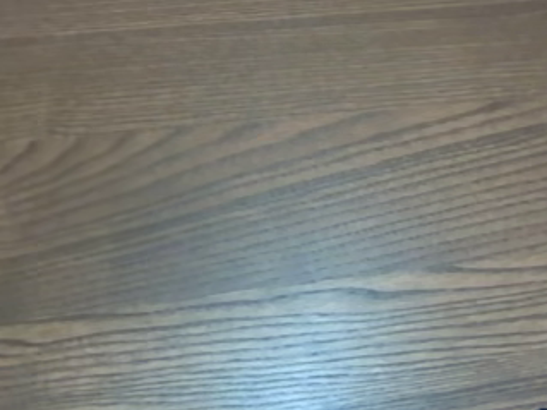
What's the distance from my viewpoint to the spot at (432,232)?
[a] 356 mm [b] 598 mm
a
Which is nearer in depth, the spot at (498,253) or the spot at (2,403)?
[a] the spot at (498,253) [b] the spot at (2,403)
b
Tell me the distance between the camera and the spot at (112,222).
[a] 336 mm [b] 230 mm [c] 490 mm [d] 158 mm
a
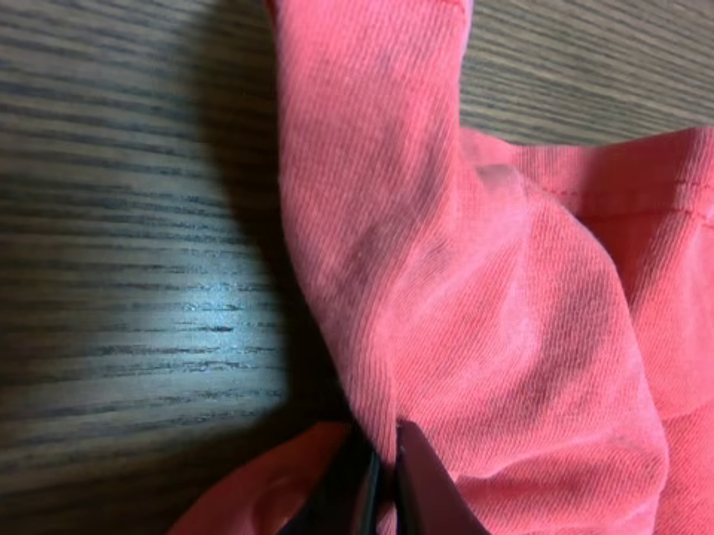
What's the distance from my viewpoint to the spot at (20,299)?
[a] 40 mm [b] 82 mm
b
Which is nearer in depth, the spot at (510,349) or the spot at (713,448)?
[a] the spot at (713,448) [b] the spot at (510,349)
b
Tell me the distance between the camera and the spot at (109,491).
[a] 167 mm [b] 45 mm [c] 87 mm [d] 23 mm
c
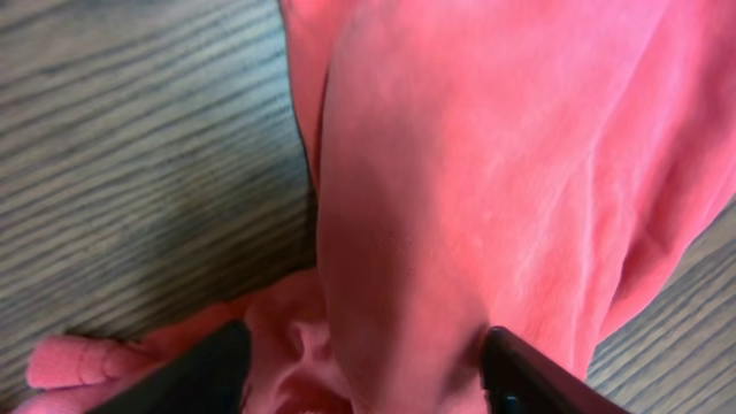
What's the distance from my viewpoint to the spot at (300,16)?
[a] 110 mm [b] 53 mm
a
Tell me the distance between the camera and the spot at (536,156).
[a] 103 mm [b] 49 mm [c] 11 mm [d] 23 mm
a
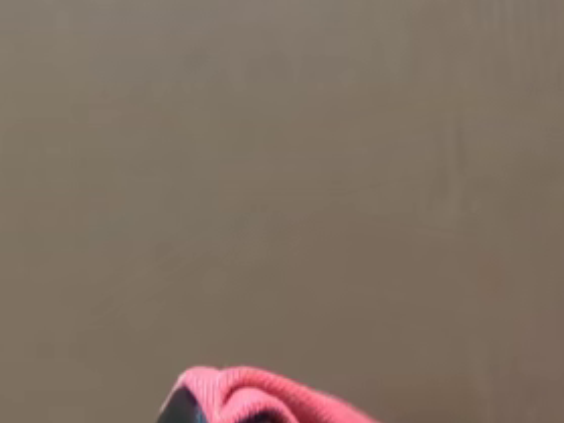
What's the distance from my viewpoint to the spot at (312,100)?
[a] 433 mm [b] 256 mm
a
Tell me the distance between the camera and the spot at (427,98).
[a] 439 mm [b] 227 mm [c] 846 mm [d] 1634 mm
a
